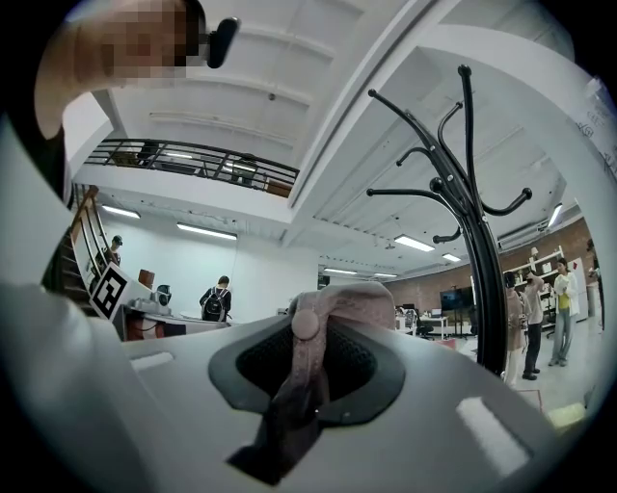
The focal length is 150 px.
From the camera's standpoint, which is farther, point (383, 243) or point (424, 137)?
point (383, 243)

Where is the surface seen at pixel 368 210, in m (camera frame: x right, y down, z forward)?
(0.892, -0.533, 2.114)

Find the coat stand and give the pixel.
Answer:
(479,260)

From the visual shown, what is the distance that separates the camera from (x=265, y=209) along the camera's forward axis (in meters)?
2.163

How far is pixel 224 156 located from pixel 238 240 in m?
1.791

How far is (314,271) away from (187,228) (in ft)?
9.319

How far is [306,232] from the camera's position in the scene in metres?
2.906

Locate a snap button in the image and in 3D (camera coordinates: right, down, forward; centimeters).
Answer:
(307, 332), at (-0.2, 6.0, 9.0)

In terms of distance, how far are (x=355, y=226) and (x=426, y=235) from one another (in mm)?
1558

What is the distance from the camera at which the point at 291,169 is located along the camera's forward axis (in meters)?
2.655

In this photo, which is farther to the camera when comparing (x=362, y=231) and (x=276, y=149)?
(x=276, y=149)

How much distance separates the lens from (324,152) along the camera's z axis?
1.318m

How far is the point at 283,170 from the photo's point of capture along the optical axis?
2771 millimetres

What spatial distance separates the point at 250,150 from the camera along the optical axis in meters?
3.758

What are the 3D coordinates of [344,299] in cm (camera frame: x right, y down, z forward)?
(2.6, 4.2, 10.5)

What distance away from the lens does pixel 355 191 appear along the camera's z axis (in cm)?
178.4

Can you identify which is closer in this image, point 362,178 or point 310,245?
point 362,178

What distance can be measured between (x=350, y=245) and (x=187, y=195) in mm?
3237

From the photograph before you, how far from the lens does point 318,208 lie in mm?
1787
